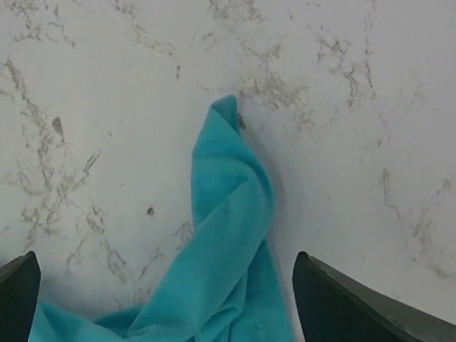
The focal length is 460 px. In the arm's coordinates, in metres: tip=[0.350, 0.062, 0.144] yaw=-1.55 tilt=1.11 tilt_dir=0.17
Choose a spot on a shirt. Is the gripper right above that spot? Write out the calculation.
Shirt: pixel (230, 261)
Spot straight below the gripper: (218, 281)
Error right in the image ≈ 0.006 m
Error up in the image ≈ 0.011 m
Image right, in the arm's axes = (cos(yaw), sin(yaw)) = (cos(-1.55), sin(-1.55)) = (0.021, -1.000)
Image up, in the arm's axes = (-sin(yaw), cos(yaw)) = (1.000, 0.021)
Move = error right × image right + error up × image up = 0.006 × (0.021, -1.000) + 0.011 × (1.000, 0.021) = (0.011, -0.006) m
Target = tip + move = (0.350, 0.062) + (0.011, -0.006) = (0.361, 0.056) m
Length of the move = √(0.011² + (-0.006)²) = 0.013 m
Lined up (within 0.02 m)? 0.013 < 0.02, so yes
